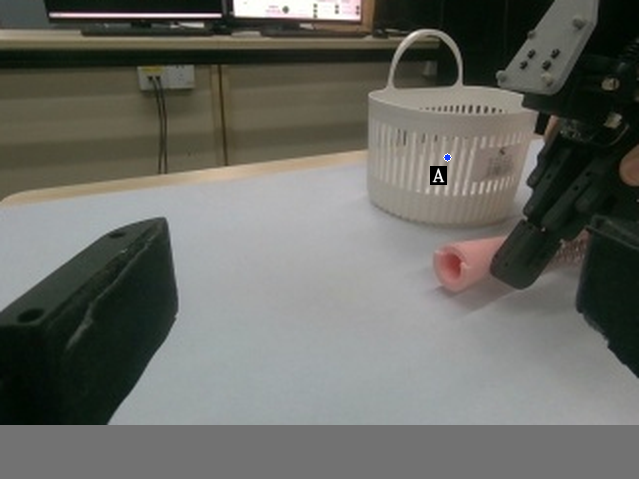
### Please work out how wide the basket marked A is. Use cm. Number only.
13.9

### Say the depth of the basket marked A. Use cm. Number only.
34.1

